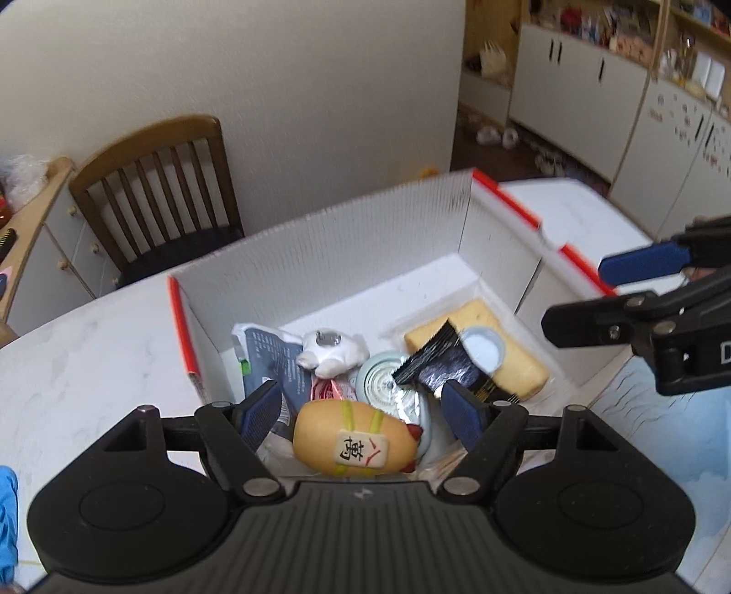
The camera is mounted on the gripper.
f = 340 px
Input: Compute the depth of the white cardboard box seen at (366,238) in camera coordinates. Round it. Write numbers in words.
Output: Twenty-nine centimetres.
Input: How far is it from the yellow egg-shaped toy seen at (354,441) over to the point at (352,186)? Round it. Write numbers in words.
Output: One hundred fourteen centimetres.
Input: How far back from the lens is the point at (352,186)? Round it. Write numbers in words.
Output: One hundred twenty centimetres.
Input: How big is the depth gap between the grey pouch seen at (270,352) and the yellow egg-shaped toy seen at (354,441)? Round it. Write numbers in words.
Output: Five centimetres.
